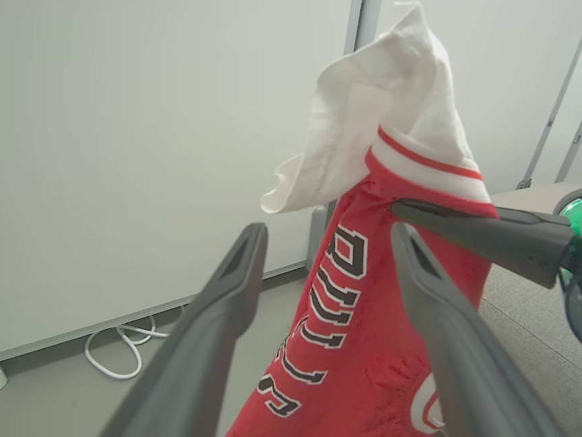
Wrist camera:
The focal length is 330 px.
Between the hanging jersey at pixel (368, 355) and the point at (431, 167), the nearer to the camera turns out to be the point at (431, 167).
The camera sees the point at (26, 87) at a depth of 48 centimeters.
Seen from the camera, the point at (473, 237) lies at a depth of 14 centimeters.
